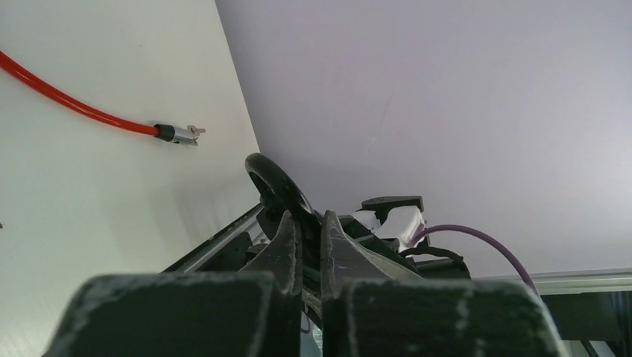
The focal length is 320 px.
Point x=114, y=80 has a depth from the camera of 414 mm.
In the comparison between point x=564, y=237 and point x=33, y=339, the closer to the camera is point x=33, y=339.
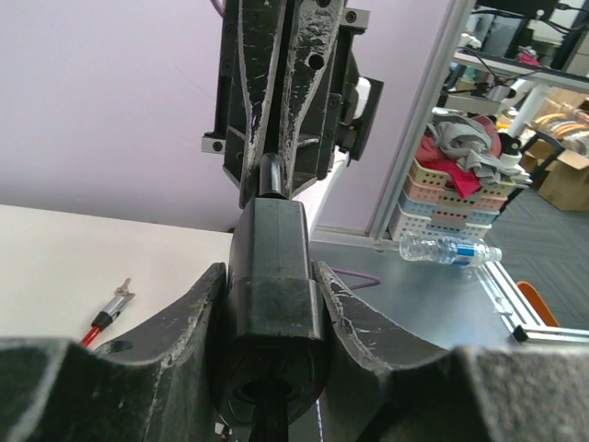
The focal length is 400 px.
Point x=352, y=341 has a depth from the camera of 79 mm.
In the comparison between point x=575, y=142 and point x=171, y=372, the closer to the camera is point x=171, y=372.
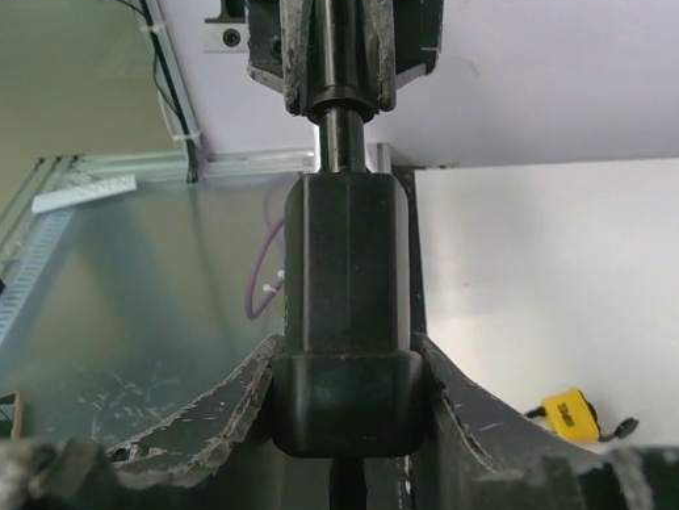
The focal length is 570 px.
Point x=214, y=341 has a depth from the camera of 625 mm.
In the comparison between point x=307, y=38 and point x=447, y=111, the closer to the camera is point x=307, y=38.
